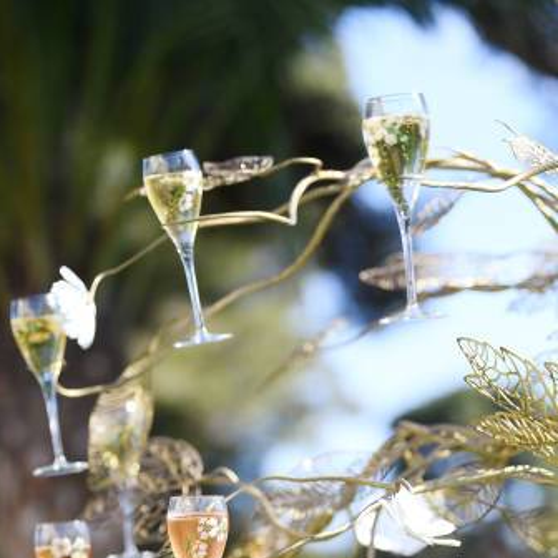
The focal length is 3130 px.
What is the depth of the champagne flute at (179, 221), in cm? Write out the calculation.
Edge pixels: (166, 152), (199, 345)
Actual span ≈ 19.5 cm
Apparent span = sqrt((199 - 166)^2 + (345 - 152)^2) = 196 px
Depth = focal length * actual span / apparent span = 3130 * 19.5 / 196 = 311.4 cm
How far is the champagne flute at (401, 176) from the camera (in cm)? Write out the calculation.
Edge pixels: (403, 93), (403, 316)
Actual span ≈ 21.1 cm
Apparent span = 316 - 93 = 223 px
Depth = focal length * actual span / apparent span = 3130 * 21.1 / 223 = 296.2 cm
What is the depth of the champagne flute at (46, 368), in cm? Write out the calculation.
Edge pixels: (33, 295), (61, 476)
Actual span ≈ 18.9 cm
Apparent span = sqrt((61 - 33)^2 + (476 - 295)^2) = 183 px
Depth = focal length * actual span / apparent span = 3130 * 18.9 / 183 = 323.3 cm
